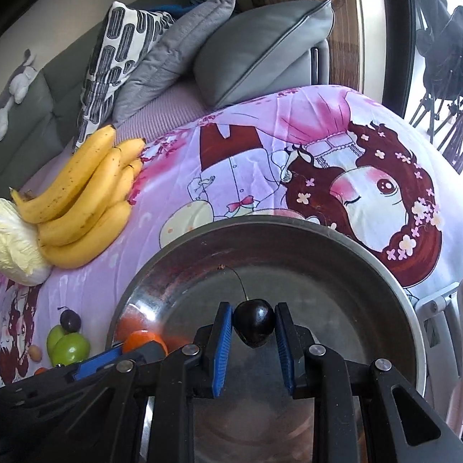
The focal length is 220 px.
Operator: Find which of the dark cherry near column 253, row 317 and the steel bowl lies farther from the camera.
A: the steel bowl
B: the dark cherry
Robot: A
Operator: Compared to 0.042 m, is the dark cherry near column 253, row 317 wider?
A: No
B: Yes
Robot: A
